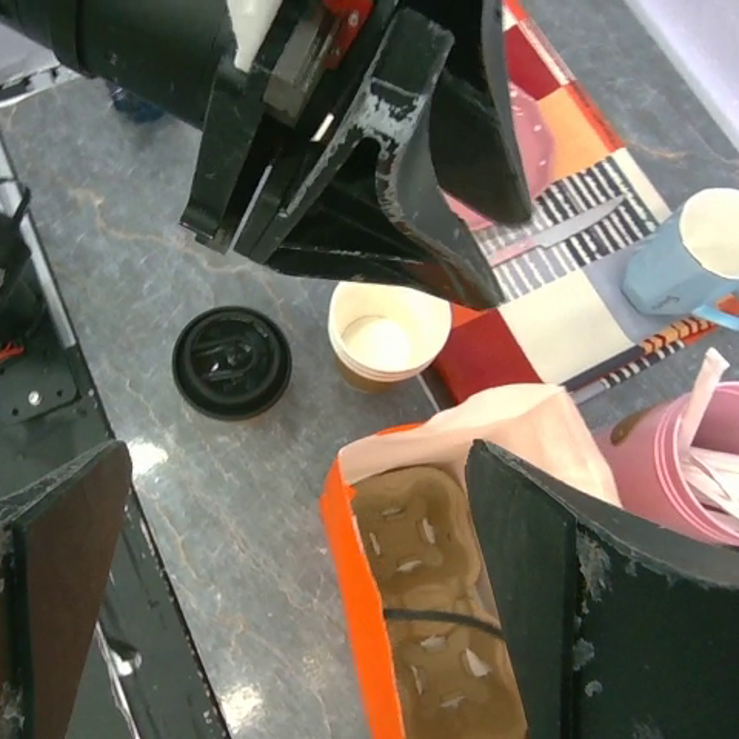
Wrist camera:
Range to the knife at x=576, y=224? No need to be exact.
approximately 598 mm
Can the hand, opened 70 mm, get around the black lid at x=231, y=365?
no
